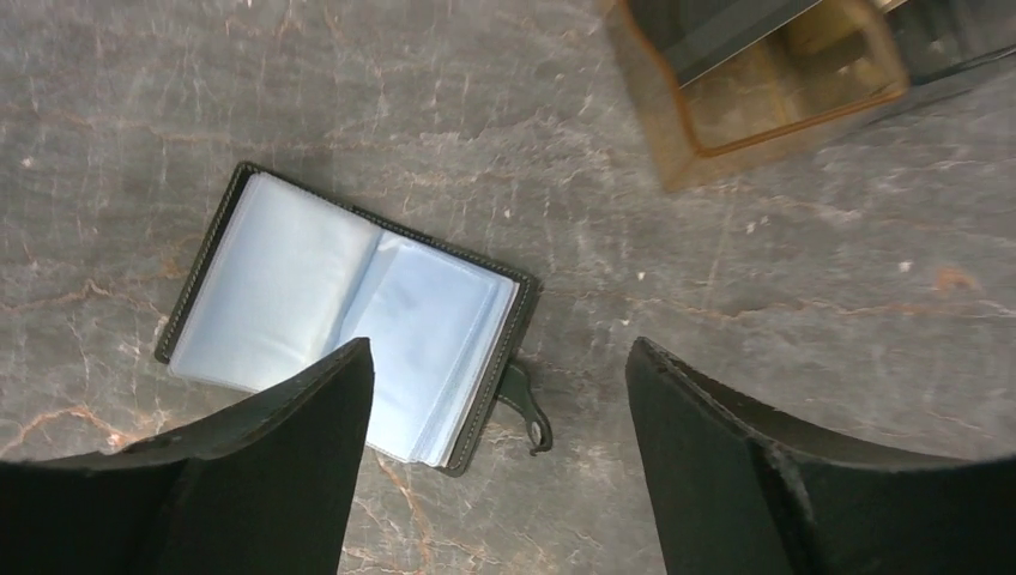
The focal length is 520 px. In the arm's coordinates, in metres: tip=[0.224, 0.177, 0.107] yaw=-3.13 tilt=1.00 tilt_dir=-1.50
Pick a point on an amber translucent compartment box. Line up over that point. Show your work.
Amber translucent compartment box: at (788, 95)
Going straight down, the gripper lands at: (520, 346)
Offset right in the picture: about 0.133 m
Offset up in the picture: about 0.123 m
Picture right, in the arm's axes = (cos(yaw), sin(yaw)) = (cos(-3.13), sin(-3.13)) = (-1.000, -0.012)
Picture up, in the arm's axes = (-sin(yaw), cos(yaw)) = (0.012, -1.000)
Move = offset right * picture right + offset up * picture up = 0.133 * (-1.000, -0.012) + 0.123 * (0.012, -1.000) = (-0.132, -0.125) m
Target = tip + move = (0.224, 0.177) + (-0.132, -0.125) = (0.092, 0.052) m
Distance to move = sqrt((-0.132)^2 + (-0.125)^2) = 0.182 m
Already lined up (within 0.02 m)? 0.182 >= 0.02, so no
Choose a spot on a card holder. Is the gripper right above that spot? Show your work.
Card holder: at (315, 276)
Going straight down, the gripper lands at: (520, 346)
Offset right in the picture: about -0.096 m
Offset up in the picture: about 0.033 m
Picture right, in the arm's axes = (cos(yaw), sin(yaw)) = (cos(-3.13), sin(-3.13)) = (-1.000, -0.012)
Picture up, in the arm's axes = (-sin(yaw), cos(yaw)) = (0.012, -1.000)
Move = offset right * picture right + offset up * picture up = -0.096 * (-1.000, -0.012) + 0.033 * (0.012, -1.000) = (0.096, -0.032) m
Target = tip + move = (0.224, 0.177) + (0.096, -0.032) = (0.320, 0.145) m
Distance to move = sqrt(0.096^2 + (-0.032)^2) = 0.101 m
Lined up (within 0.02 m)? 0.101 >= 0.02, so no
